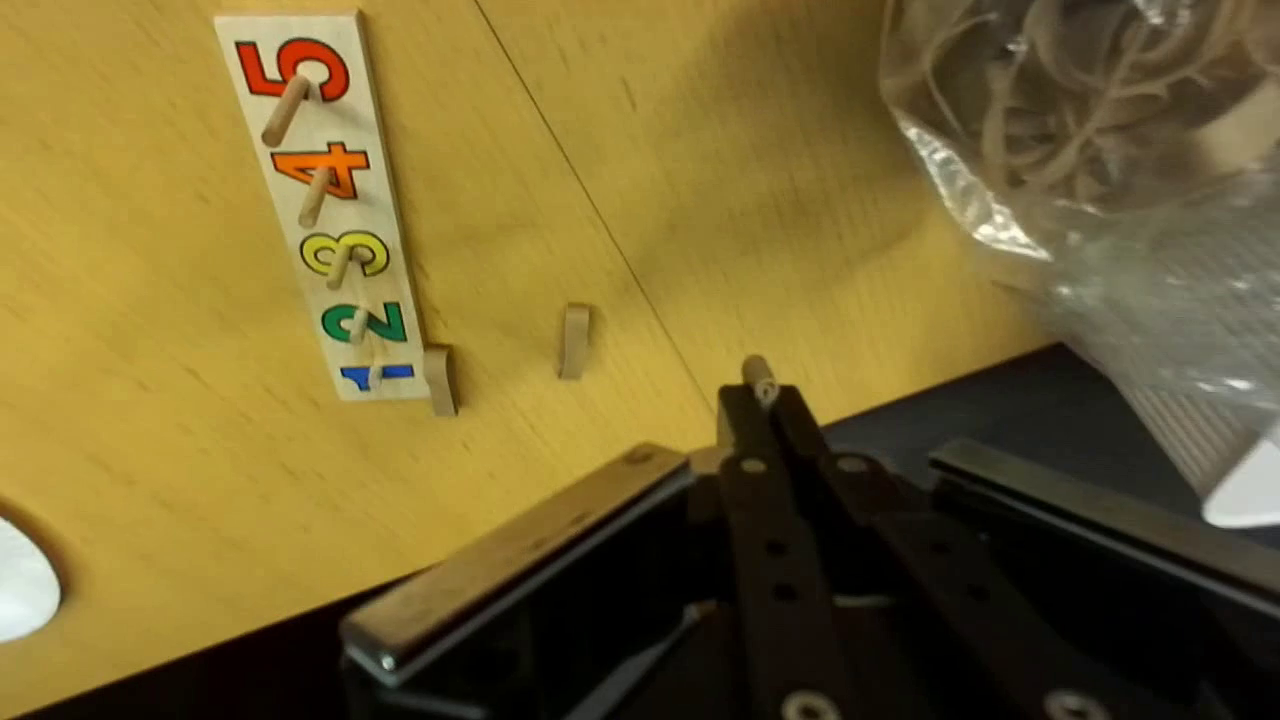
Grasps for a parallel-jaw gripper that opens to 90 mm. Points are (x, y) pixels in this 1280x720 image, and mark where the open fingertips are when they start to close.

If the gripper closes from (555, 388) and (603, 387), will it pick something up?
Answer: No

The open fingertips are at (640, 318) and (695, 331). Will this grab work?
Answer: No

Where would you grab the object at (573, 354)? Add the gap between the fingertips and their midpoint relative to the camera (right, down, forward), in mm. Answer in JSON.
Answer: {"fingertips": [[546, 340], [603, 342]], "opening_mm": 33, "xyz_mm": [-37, -11, 421]}

